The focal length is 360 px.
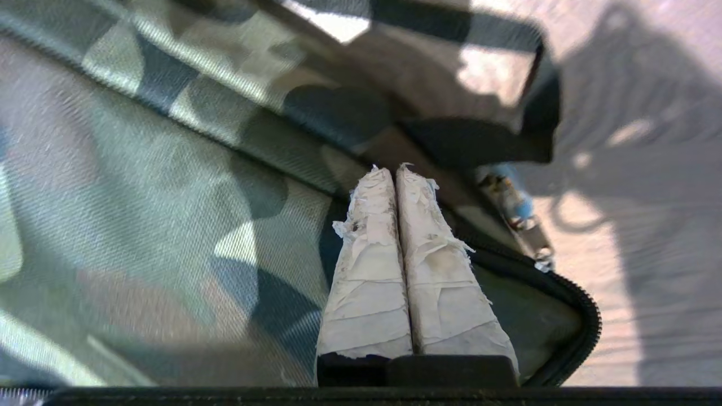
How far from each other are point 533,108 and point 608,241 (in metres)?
0.16

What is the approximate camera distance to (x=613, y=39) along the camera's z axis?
261mm

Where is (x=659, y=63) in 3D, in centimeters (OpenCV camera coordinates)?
(22.3, -10.6, 26.7)

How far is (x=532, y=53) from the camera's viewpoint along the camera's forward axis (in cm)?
25.8

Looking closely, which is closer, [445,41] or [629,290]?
[445,41]

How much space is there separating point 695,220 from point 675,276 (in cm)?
6.4

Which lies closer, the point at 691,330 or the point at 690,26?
the point at 690,26

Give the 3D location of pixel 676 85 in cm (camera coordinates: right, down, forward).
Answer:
(24.1, -9.1, 27.4)

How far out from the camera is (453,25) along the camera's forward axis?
248 millimetres

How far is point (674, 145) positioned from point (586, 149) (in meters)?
0.07

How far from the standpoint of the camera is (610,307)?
37.4cm

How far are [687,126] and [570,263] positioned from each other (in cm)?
14.8

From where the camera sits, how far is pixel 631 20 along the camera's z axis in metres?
0.26

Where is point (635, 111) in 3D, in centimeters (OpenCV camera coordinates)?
(21.7, -7.4, 28.3)

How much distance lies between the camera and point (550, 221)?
32.7 centimetres

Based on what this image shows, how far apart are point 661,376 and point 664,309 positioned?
10.6cm

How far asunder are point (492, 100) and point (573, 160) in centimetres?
9.5

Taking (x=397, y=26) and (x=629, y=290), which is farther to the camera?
(x=629, y=290)

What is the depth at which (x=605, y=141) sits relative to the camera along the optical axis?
0.965 feet

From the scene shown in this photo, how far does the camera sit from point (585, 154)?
29.9 centimetres

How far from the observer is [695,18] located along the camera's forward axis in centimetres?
25.4
